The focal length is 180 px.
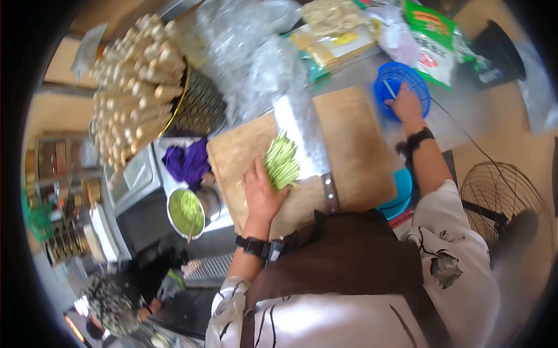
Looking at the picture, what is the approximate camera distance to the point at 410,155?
1.122ft

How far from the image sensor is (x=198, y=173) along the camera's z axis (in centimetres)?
50.5

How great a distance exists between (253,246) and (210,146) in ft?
1.043

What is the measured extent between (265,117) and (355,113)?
0.243 meters

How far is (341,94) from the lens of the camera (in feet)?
1.448

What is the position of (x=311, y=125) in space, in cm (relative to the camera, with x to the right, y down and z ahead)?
(4.0, -13.3, 45.7)

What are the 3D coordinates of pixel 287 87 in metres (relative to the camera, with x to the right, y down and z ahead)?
(-0.025, -0.232, 0.432)

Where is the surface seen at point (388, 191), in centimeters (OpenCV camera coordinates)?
(26.3, 4.4, 46.5)

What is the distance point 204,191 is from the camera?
1.795 feet

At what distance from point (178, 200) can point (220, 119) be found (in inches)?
11.82

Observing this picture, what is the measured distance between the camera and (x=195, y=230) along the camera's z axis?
1.646 feet

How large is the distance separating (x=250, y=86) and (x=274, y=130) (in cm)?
13.5

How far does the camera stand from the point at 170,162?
1.647ft

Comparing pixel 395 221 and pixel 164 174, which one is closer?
pixel 164 174

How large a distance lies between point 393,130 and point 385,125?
0.091 ft

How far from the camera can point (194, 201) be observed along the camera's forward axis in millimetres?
494

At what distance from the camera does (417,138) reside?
0.998 ft

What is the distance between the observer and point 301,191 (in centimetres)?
47.5

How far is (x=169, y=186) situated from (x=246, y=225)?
0.405 meters
